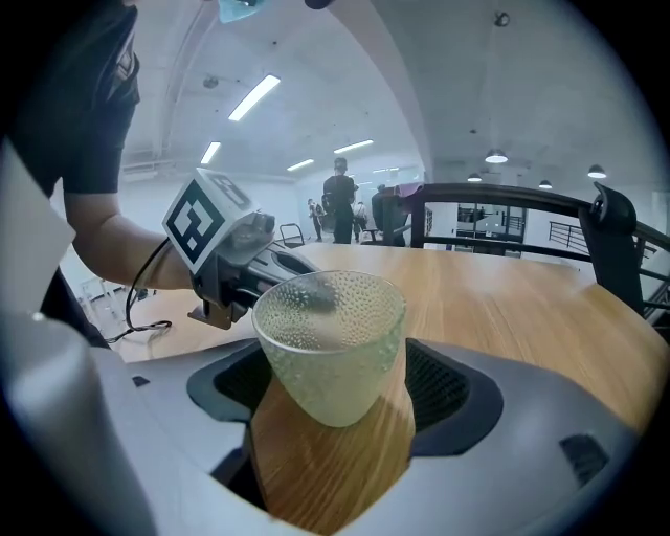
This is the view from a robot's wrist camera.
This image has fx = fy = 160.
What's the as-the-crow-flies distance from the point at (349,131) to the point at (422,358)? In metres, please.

~5.28 meters

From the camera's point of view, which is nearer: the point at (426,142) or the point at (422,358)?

Looks like the point at (422,358).

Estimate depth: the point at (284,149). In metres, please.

That's 4.35 meters.

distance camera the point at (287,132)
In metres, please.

Roughly 3.50 meters from the viewpoint.

